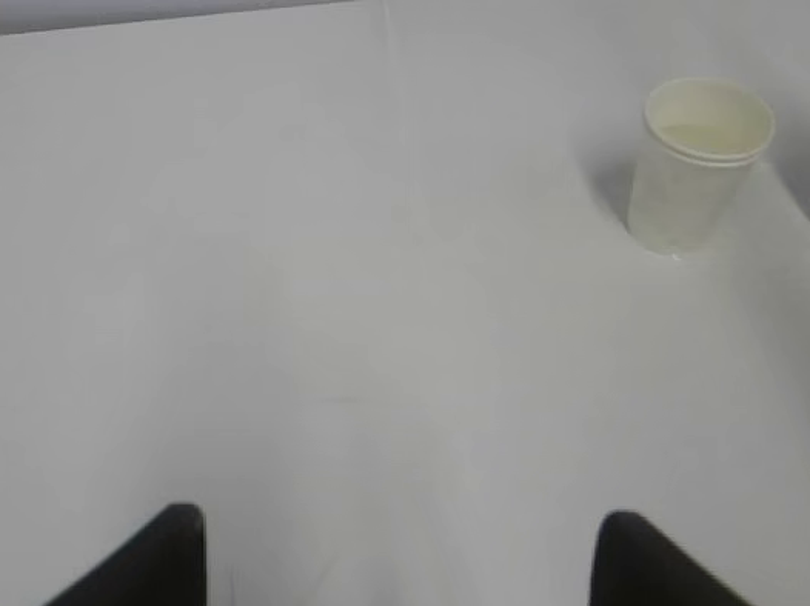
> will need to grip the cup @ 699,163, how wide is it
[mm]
about 55 millimeters
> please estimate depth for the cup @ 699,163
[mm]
about 384 millimeters
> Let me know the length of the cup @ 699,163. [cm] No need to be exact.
about 10 centimeters
